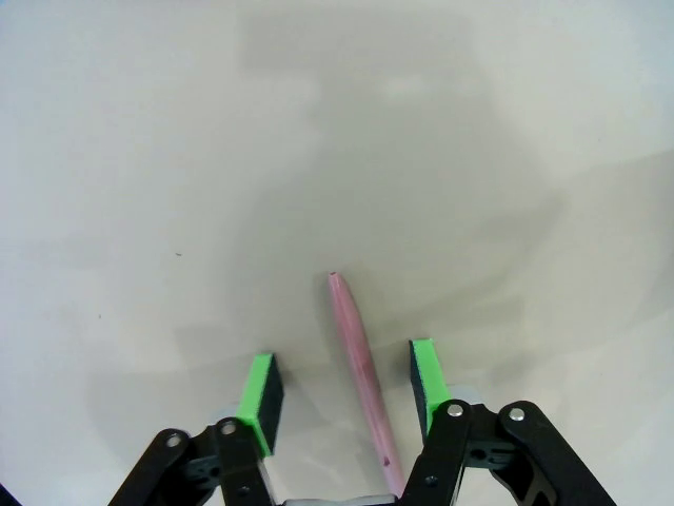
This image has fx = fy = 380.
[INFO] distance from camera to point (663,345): 6 inches
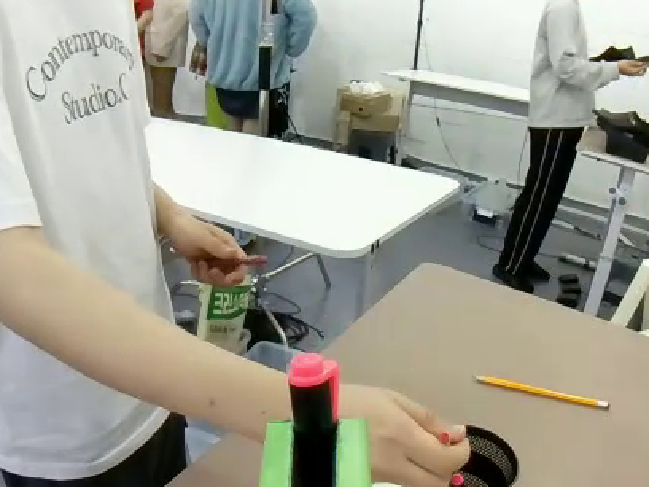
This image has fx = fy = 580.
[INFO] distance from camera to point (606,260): 90 inches
